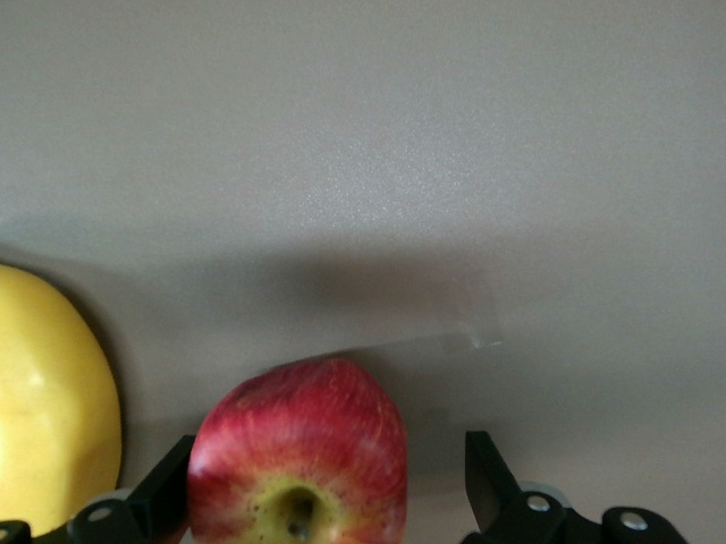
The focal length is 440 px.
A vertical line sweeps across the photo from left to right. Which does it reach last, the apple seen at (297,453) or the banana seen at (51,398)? the apple
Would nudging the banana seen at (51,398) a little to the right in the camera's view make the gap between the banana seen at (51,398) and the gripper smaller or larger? smaller
